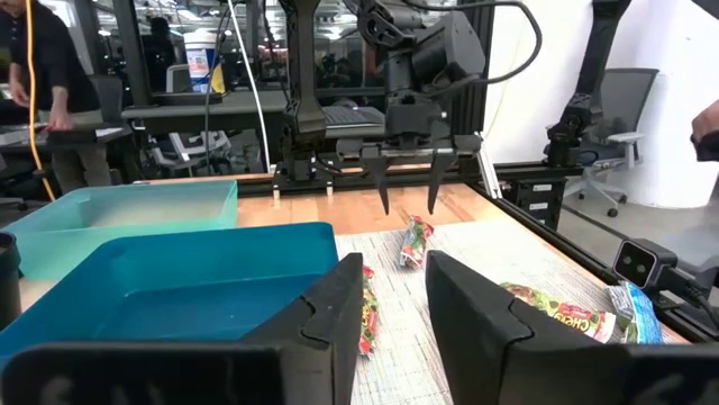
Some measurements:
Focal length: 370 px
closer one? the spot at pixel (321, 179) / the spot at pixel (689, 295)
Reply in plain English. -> Of the spot at pixel (321, 179) and the spot at pixel (689, 295), the one in front from the camera's view is the spot at pixel (689, 295).
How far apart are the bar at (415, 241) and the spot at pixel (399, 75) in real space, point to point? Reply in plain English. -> Straight-line distance, the bar at (415, 241) to the spot at pixel (399, 75): 9.1in.
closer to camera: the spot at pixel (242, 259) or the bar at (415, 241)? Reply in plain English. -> From the camera's viewpoint, the closer of the spot at pixel (242, 259) and the bar at (415, 241) is the spot at pixel (242, 259).
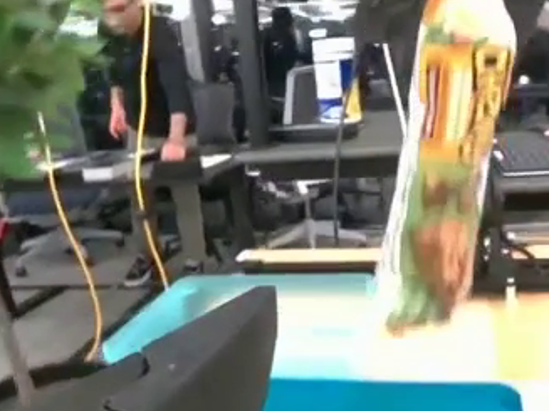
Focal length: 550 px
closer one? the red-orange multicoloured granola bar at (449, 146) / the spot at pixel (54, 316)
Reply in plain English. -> Of the red-orange multicoloured granola bar at (449, 146) and the spot at pixel (54, 316), the one in front from the camera's view is the red-orange multicoloured granola bar at (449, 146).
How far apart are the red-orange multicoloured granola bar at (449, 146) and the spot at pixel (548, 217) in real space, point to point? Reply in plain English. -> Straight-line distance, the red-orange multicoloured granola bar at (449, 146) to the spot at pixel (548, 217): 39.7in.
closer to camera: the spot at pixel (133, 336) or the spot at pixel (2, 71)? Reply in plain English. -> From the camera's viewpoint, the closer of the spot at pixel (133, 336) and the spot at pixel (2, 71) is the spot at pixel (2, 71).
